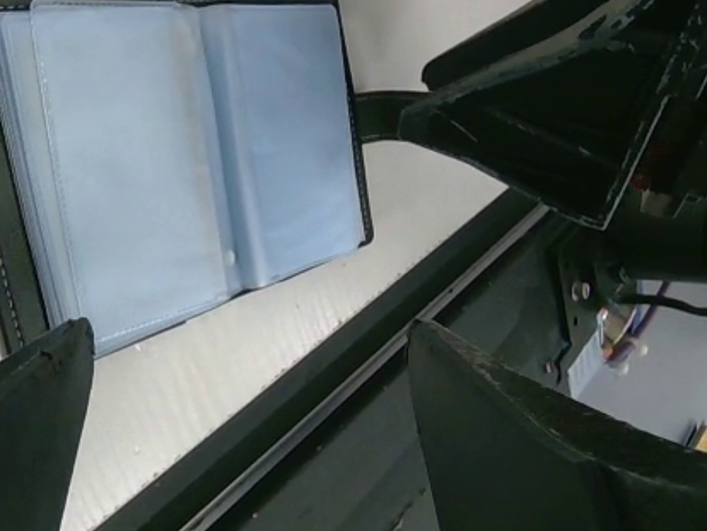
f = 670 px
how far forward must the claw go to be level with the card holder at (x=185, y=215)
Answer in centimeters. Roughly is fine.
about 6 cm
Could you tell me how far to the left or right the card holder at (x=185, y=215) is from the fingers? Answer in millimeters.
left by 20 mm
